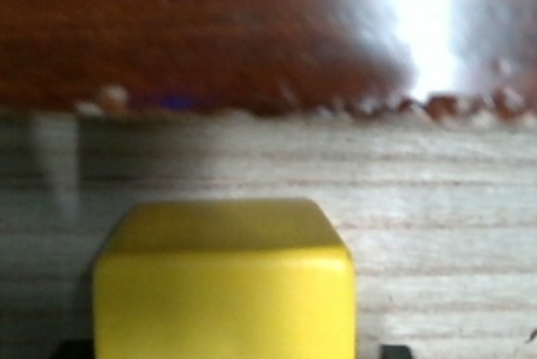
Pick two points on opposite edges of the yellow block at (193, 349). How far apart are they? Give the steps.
Real size ~ 5.0 cm
Endpoints: (97, 352), (354, 345)
Size in pixels = sqrt((354 - 97)**2 + (352 - 345)**2) = 257 px
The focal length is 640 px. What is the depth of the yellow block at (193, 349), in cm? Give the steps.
Distance from the camera = focal length * real size / size in pixels = 640 * 5.0 / 257 = 12.5 cm
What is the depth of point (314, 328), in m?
0.127
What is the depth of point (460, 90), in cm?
8.0
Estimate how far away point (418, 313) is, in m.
0.176
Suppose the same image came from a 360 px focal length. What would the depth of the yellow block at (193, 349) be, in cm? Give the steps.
Distance from the camera = focal length * real size / size in pixels = 360 * 5.0 / 257 = 7.0 cm
